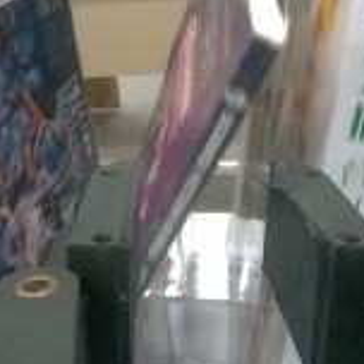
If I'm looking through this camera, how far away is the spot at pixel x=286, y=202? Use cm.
Its depth is about 9.1 centimetres.
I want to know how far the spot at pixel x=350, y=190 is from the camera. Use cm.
That's 12.9 centimetres.
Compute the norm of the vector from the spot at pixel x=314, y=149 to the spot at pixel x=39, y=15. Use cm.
~19.9 centimetres
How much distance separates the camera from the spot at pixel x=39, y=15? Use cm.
I'd say 27.3 centimetres.
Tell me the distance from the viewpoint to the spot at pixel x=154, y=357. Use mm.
I'd estimate 323 millimetres.
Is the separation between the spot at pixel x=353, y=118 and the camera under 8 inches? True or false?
True.
